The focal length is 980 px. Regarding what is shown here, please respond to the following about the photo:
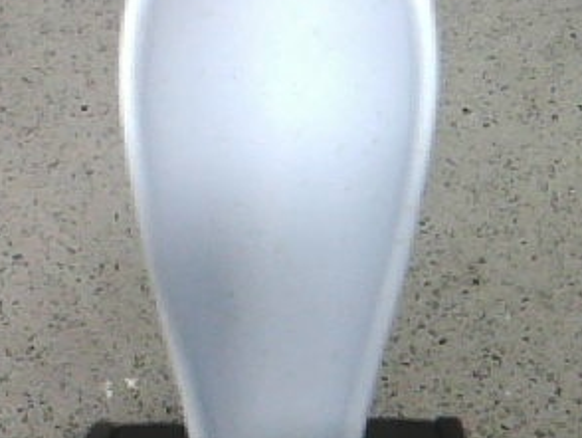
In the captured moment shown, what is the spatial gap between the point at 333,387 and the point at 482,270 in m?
0.248

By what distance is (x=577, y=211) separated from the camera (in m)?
0.350

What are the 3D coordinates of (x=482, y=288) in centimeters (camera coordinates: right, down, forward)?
(6.6, 2.4, 34.0)

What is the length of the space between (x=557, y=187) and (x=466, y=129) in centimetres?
3.9

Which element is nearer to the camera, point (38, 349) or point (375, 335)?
point (375, 335)

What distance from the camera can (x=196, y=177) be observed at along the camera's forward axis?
116 mm

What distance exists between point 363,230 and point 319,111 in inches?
0.60

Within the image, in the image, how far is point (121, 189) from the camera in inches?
14.02

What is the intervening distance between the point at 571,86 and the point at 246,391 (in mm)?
297

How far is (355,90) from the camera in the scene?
115 mm

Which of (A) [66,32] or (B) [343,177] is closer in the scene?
(B) [343,177]

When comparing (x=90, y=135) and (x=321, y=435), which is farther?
(x=90, y=135)

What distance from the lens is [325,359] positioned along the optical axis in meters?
0.104

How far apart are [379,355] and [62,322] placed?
9.92 inches

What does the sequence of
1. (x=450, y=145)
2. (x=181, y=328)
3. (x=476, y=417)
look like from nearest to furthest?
(x=181, y=328) → (x=476, y=417) → (x=450, y=145)

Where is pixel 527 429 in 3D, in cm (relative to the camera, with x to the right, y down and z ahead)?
(7.8, 6.9, 32.1)

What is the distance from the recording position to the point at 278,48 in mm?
114

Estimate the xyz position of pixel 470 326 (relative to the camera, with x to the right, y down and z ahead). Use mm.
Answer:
(61, 37, 335)

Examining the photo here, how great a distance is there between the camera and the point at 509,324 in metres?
0.335

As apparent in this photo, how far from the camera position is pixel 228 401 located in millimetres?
101

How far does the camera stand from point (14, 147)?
36.3 cm

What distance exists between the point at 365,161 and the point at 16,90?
0.930ft

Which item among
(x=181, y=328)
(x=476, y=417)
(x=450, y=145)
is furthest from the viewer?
(x=450, y=145)
